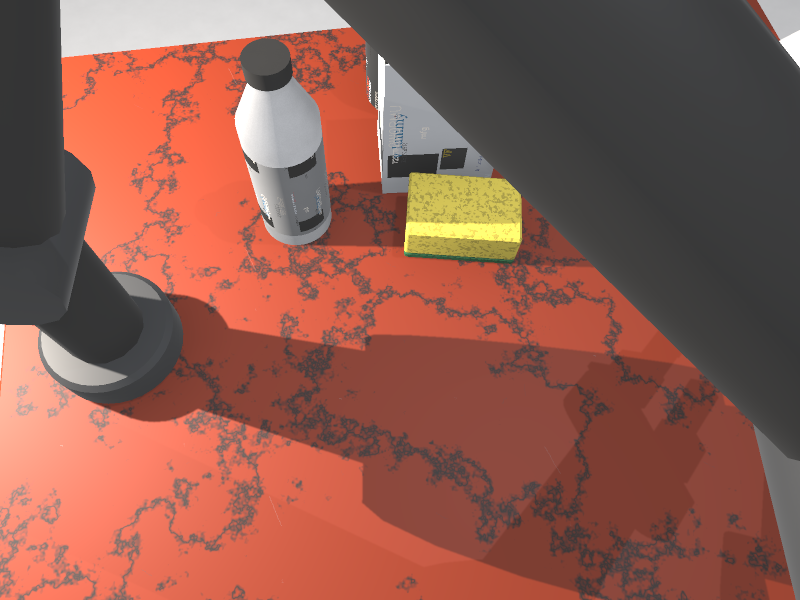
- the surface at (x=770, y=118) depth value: 109 mm.
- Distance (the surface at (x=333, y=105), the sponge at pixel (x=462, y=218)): 186 mm.
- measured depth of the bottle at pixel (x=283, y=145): 416 mm.
